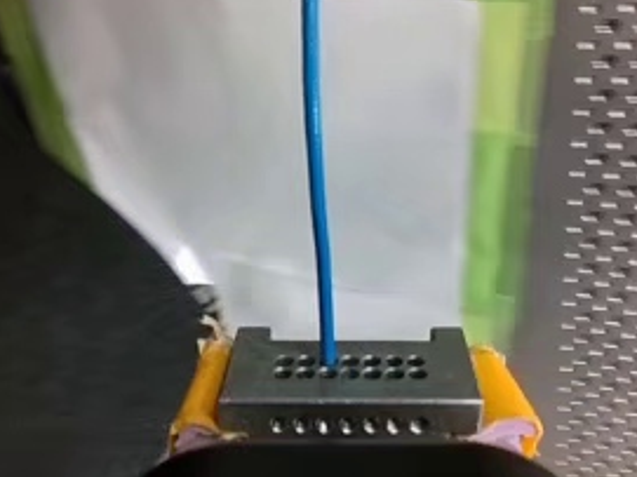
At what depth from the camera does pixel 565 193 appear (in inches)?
17.92

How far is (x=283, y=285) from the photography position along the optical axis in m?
0.65

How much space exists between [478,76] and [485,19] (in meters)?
0.04

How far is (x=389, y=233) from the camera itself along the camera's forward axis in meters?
0.55

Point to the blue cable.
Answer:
(316, 142)

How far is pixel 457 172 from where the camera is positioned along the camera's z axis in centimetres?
48.7

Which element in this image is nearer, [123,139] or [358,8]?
[358,8]

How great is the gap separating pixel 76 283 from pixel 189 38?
0.790 feet

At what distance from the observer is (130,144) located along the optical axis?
639 mm

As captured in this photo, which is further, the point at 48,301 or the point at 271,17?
the point at 48,301

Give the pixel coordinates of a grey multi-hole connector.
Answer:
[351, 377]

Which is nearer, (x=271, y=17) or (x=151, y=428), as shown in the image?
(x=271, y=17)

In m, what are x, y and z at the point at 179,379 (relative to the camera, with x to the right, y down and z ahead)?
(-0.134, 0.137, 0.686)

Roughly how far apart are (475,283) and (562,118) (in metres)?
0.14

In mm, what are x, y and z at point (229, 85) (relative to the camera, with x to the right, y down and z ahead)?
(-68, -117, 550)

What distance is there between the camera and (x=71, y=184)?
678 millimetres

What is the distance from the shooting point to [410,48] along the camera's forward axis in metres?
0.46

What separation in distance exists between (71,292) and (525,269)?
38.7 cm

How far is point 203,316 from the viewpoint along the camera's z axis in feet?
2.37
